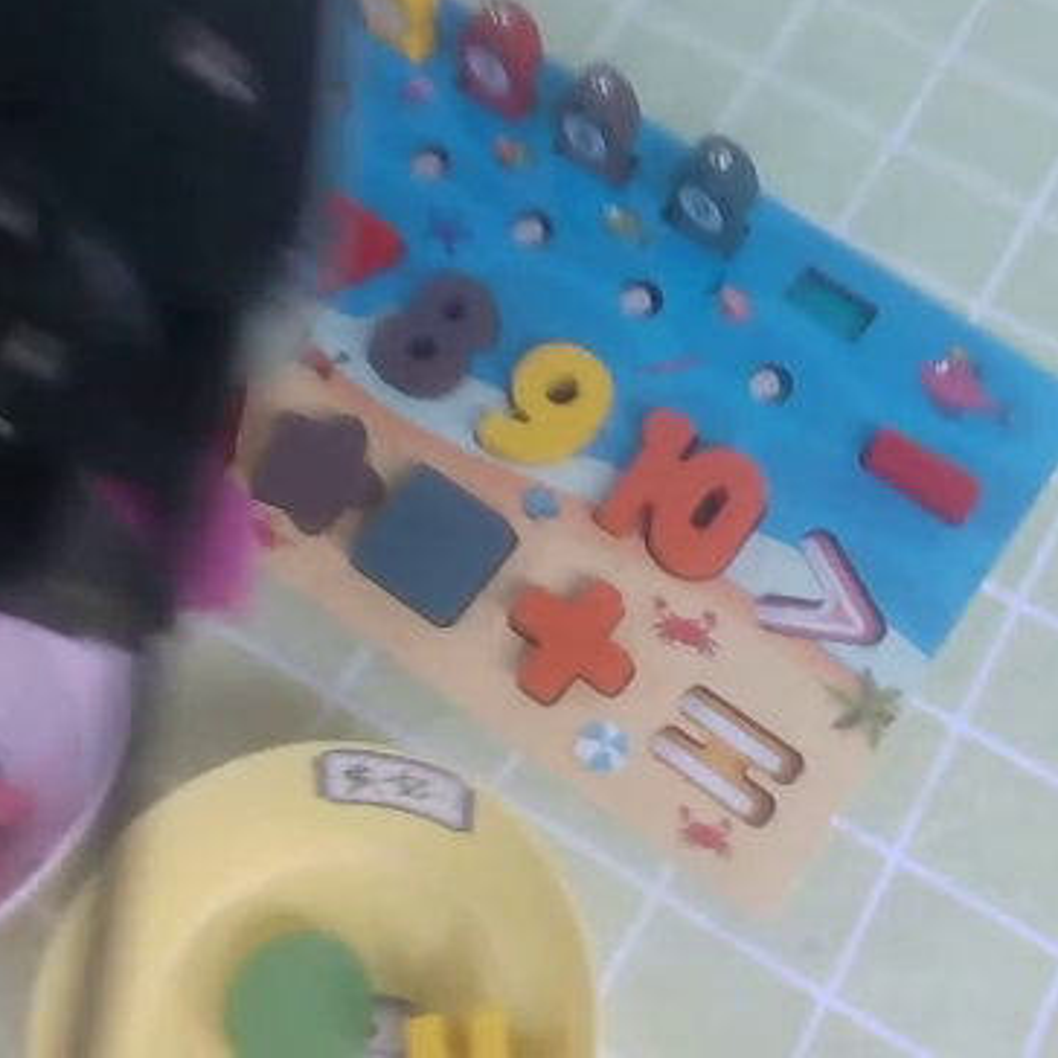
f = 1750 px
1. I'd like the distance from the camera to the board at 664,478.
About 474 millimeters.
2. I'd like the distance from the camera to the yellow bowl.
About 423 millimeters.
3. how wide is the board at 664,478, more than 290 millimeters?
No.
